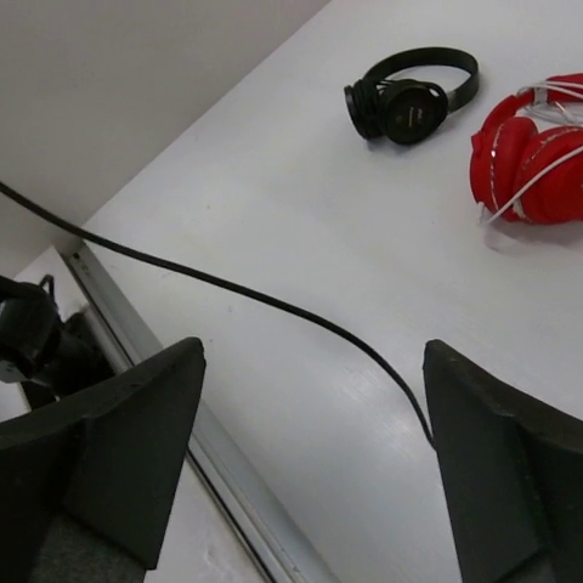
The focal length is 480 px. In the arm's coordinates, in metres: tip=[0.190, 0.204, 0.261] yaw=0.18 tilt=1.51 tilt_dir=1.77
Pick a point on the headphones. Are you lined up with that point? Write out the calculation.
Headphones: pixel (405, 109)
Spot straight below the gripper: (463, 509)
Offset right in the image ≈ 0.010 m, ignoring height (the point only appears left of the landing spot because of the viewpoint)
Offset up in the image ≈ 0.397 m
Image right, in the arm's axes = (cos(yaw), sin(yaw)) = (cos(0.18), sin(0.18)) = (0.984, 0.179)
Image up, in the arm's axes = (-sin(yaw), cos(yaw)) = (-0.179, 0.984)
Move = offset right × image right + offset up × image up = 0.010 × (0.984, 0.179) + 0.397 × (-0.179, 0.984) = (-0.061, 0.392) m
Target = tip + move = (0.190, 0.204) + (-0.061, 0.392) = (0.129, 0.596) m
Length of the move = √((-0.061)² + 0.392²) = 0.397 m
Lined up (within 0.02 m)? 0.397 ≥ 0.02, so no
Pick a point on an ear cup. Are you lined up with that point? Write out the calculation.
Ear cup: pixel (498, 146)
Spot straight below the gripper: (463, 509)
Offset right in the image ≈ 0.087 m
Offset up in the image ≈ 0.263 m
Image right, in the arm's axes = (cos(yaw), sin(yaw)) = (cos(0.18), sin(0.18)) = (0.984, 0.179)
Image up, in the arm's axes = (-sin(yaw), cos(yaw)) = (-0.179, 0.984)
Move = offset right × image right + offset up × image up = 0.087 × (0.984, 0.179) + 0.263 × (-0.179, 0.984) = (0.039, 0.274) m
Target = tip + move = (0.190, 0.204) + (0.039, 0.274) = (0.229, 0.478) m
Length of the move = √(0.039² + 0.274²) = 0.277 m
Lined up (within 0.02 m)? 0.277 ≥ 0.02, so no
